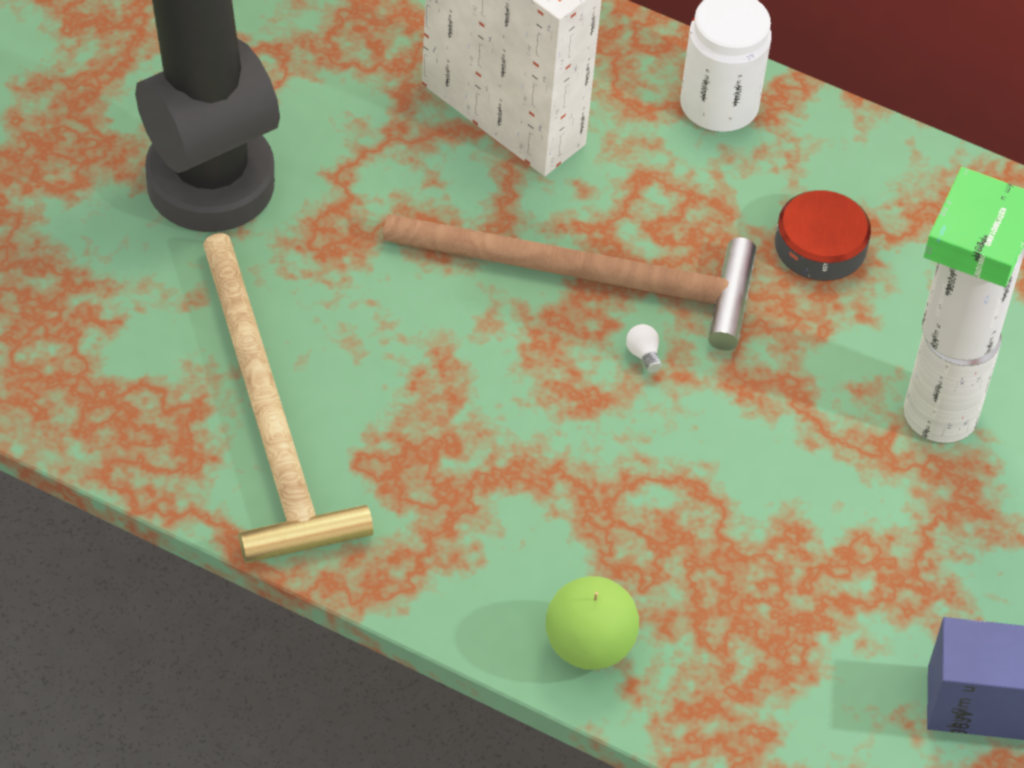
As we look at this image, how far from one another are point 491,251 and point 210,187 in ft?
0.853

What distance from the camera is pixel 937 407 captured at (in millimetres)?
2669

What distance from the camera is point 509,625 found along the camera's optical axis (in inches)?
101.48

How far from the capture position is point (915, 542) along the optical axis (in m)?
2.648

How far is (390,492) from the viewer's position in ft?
8.696

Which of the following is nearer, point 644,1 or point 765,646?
point 765,646

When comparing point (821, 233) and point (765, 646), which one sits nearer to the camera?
point (765, 646)

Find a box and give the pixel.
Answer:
(979,228)

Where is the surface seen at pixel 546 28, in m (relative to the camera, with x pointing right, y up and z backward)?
(0.030, 0.312, -2.720)

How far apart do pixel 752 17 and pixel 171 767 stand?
1.148 m

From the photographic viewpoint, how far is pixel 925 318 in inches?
102.78

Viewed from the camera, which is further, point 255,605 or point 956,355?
point 255,605

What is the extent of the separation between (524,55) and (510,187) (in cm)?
14.3

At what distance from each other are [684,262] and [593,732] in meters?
0.501

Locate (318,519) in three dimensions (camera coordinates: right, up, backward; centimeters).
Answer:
(-16.2, -11.4, -259.9)

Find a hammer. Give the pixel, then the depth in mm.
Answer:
(599, 268), 2778 mm

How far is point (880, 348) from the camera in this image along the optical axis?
2770 mm

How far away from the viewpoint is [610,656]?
8.255ft

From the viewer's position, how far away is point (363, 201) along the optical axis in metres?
2.840
